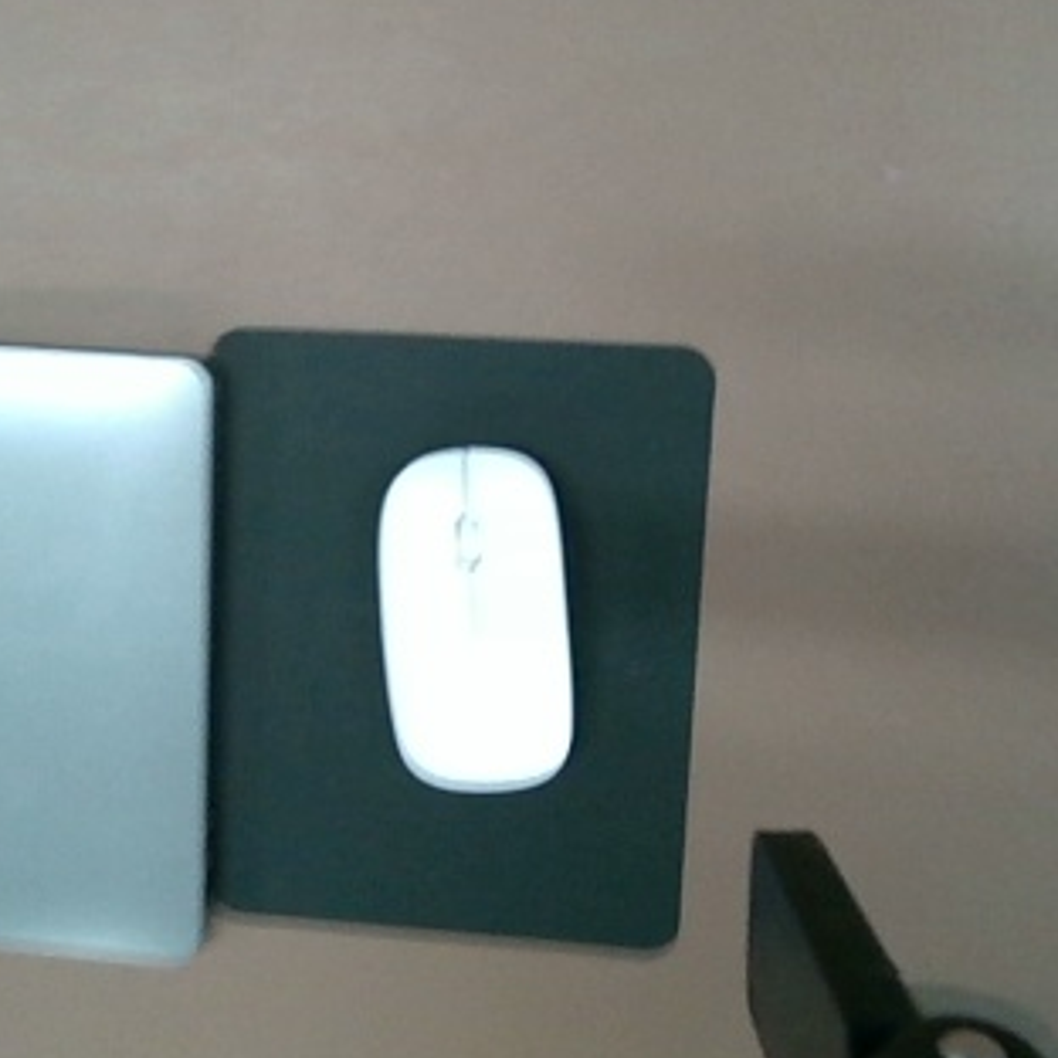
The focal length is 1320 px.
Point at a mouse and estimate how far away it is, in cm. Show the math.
Position in the image: (476, 622)
Edge pixels: (463, 448), (485, 790)
Span in the image = √((485 - 463)² + (790 - 448)²) = 343 px
Actual span ≈ 11.2 cm
Depth = focal length · actual span / span in the image = 1320 · 11.2 / 343 = 43.1 cm
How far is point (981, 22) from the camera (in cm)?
39.5
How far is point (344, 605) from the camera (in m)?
0.441
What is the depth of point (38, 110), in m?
0.426
